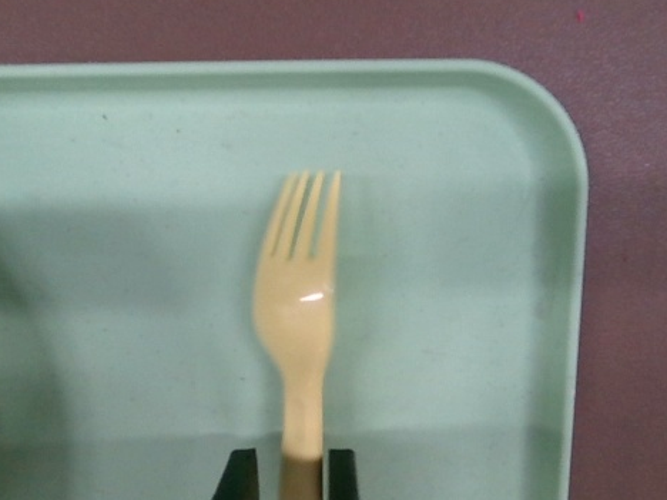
Prompt: Based on this photo, what's the distance between the pale-yellow fork at 300,309 and the surface at 395,191?
Options: 2 cm | 4 cm | 9 cm | 19 cm
Response: 4 cm

Prompt: Based on this photo, what's the distance between the surface at 388,4 and the surface at 295,77?
Options: 3 cm | 15 cm | 7 cm
Response: 3 cm

Prompt: Based on this photo, what's the distance between the surface at 213,383 and the surface at 472,373?
Options: 8 cm | 4 cm
Response: 8 cm

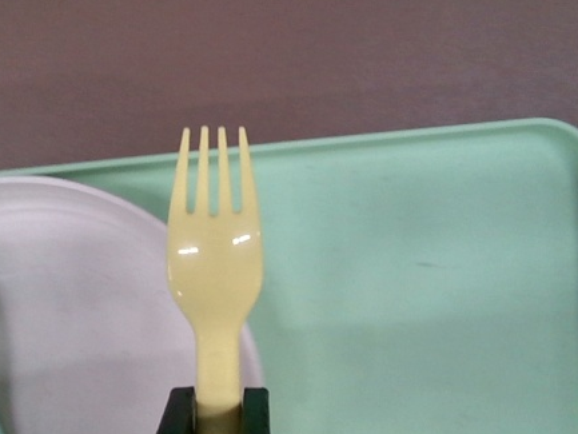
Prompt: Based on this photo, what's the distance between the fork at 212,267 and the tray at 437,307?
Options: 9 cm | 13 cm | 6 cm
Response: 13 cm

Prompt: Based on this photo, what's the distance between the surface at 27,370 and the surface at 550,206?
Options: 25 cm | 12 cm
Response: 25 cm

Prompt: Based on this photo, what's the distance between the surface at 558,229 and the surface at 254,366?
Options: 22 cm | 16 cm
Response: 16 cm

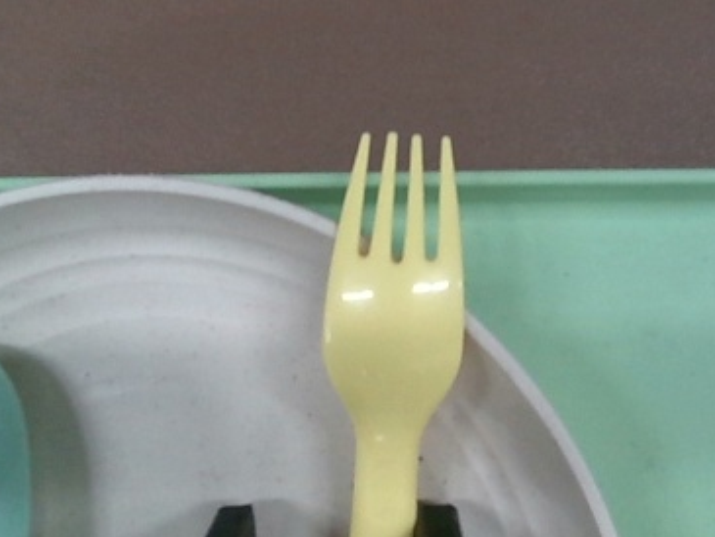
Prompt: Based on this photo, what's the distance between the surface at 649,488 and the fork at 392,326?
Options: 5 cm | 10 cm | 7 cm | 3 cm
Response: 7 cm

Prompt: Based on this photo, what's the distance between the surface at 525,428 and the surface at 49,536?
Options: 11 cm | 23 cm
Response: 11 cm

Prompt: Based on this photo, what's the distance between the surface at 386,534 and the surface at 582,157?
Options: 9 cm | 4 cm | 6 cm
Response: 9 cm

